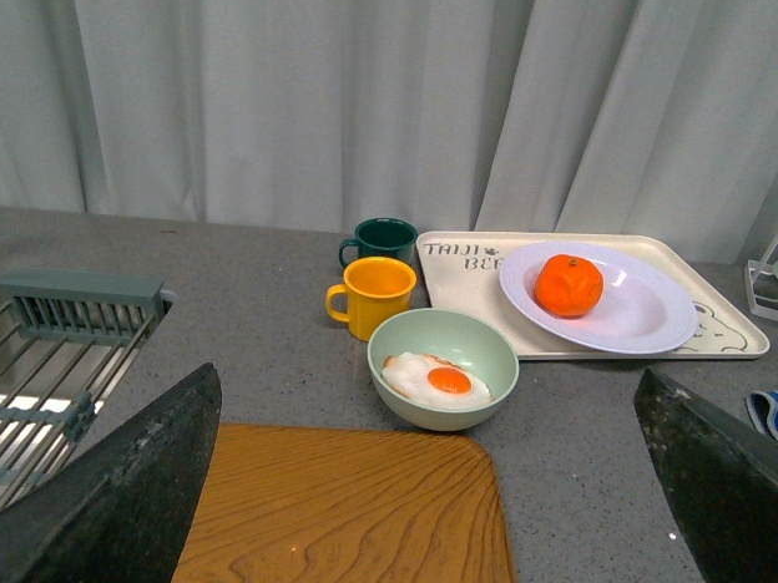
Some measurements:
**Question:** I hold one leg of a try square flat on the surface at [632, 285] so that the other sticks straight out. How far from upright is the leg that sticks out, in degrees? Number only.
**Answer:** 33

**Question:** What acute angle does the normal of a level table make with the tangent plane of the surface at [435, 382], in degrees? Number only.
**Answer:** 89

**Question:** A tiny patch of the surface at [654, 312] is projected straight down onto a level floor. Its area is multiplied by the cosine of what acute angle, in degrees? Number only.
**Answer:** 33

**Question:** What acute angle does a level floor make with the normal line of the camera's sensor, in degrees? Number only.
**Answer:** 33

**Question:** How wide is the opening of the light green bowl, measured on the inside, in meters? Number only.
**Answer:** 0.127

